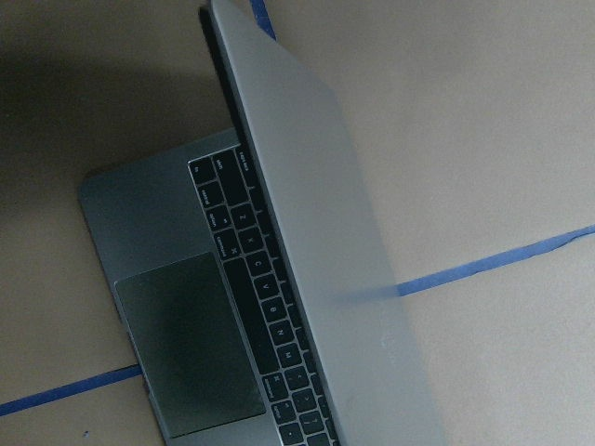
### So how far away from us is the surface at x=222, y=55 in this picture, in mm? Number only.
124

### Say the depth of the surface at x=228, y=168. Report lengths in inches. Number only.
13.2

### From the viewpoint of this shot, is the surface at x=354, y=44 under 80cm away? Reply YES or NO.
YES

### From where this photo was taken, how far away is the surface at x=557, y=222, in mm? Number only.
321

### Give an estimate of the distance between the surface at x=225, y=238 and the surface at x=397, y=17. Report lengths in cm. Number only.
21.1

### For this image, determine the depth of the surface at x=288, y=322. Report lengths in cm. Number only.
34.1

